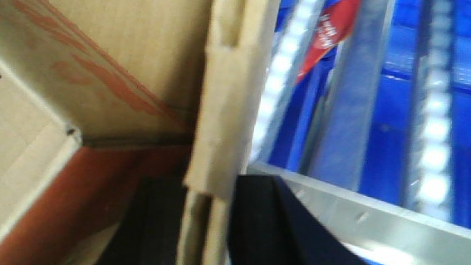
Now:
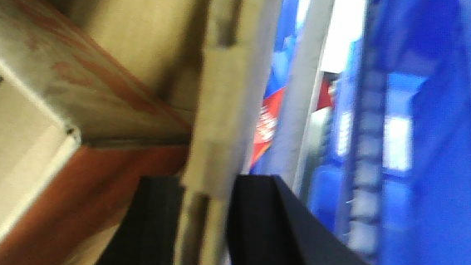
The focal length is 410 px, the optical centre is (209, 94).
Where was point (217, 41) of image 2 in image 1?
[220, 41]
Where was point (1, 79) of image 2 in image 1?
out of view
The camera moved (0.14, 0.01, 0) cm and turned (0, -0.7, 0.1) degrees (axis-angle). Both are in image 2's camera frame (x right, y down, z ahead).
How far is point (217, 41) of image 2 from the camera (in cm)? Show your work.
Match in image 1: (220, 41)
Lens distortion: small
With the camera's turn undone = (220, 41) rotated by (0, 0.7, -0.1) degrees = (225, 41)
Disparity in x = 225 − 217 = 8 px, too small to triangulate
Estimated depth ≈ 8.0 cm
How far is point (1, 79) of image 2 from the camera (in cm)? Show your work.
Match in image 1: out of view, so can't triangulate
Estimated depth ≈ 28.0 cm
